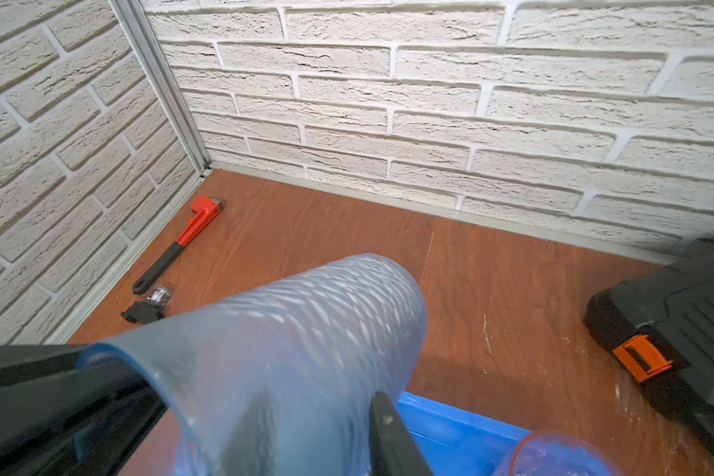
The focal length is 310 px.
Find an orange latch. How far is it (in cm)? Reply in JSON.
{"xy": [637, 353], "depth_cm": 34.7}
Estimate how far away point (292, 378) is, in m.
0.08
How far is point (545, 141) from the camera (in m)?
0.45
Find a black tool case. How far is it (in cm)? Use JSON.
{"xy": [689, 324], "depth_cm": 33.1}
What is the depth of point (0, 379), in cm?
7.6
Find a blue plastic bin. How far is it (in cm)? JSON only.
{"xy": [463, 441], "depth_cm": 33.0}
